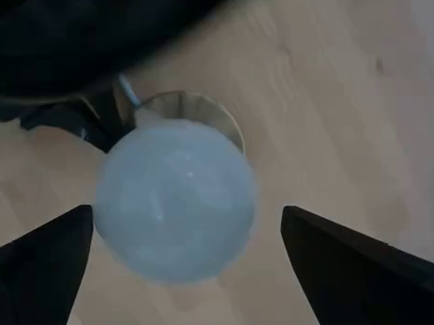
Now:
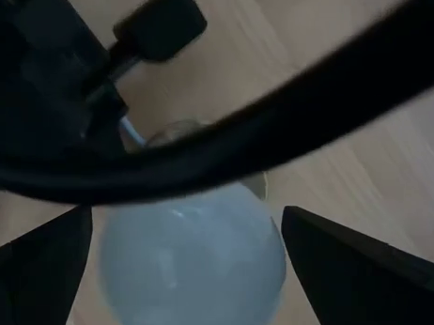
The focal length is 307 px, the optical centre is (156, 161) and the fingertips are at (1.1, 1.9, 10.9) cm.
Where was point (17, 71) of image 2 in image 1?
[20, 4]
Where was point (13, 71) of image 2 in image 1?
[16, 4]
